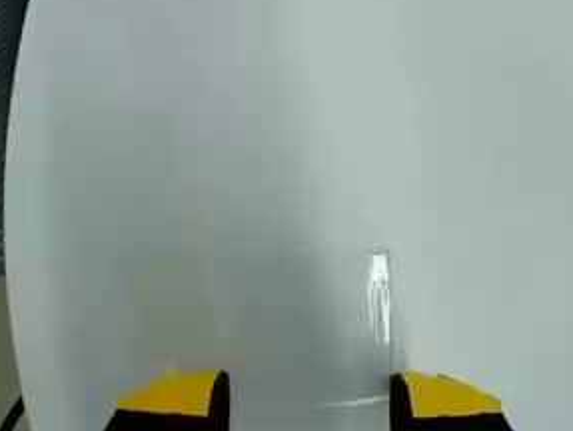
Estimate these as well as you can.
In this image, the depth of the surface at [570, 428] is roughly 11.5 cm.
Along the camera's viewing axis, the surface at [142, 64] is 14.3 cm out.
In this image, the depth of the surface at [488, 228] is roughly 12.8 cm.
From the look of it, the surface at [544, 228] is 12.7 cm from the camera.
The distance from the camera to the surface at [424, 250] is 12.8 cm.
The camera depth at the surface at [466, 186] is 13.1 cm.
The surface at [466, 186] and the surface at [544, 228] are 3.3 cm apart.
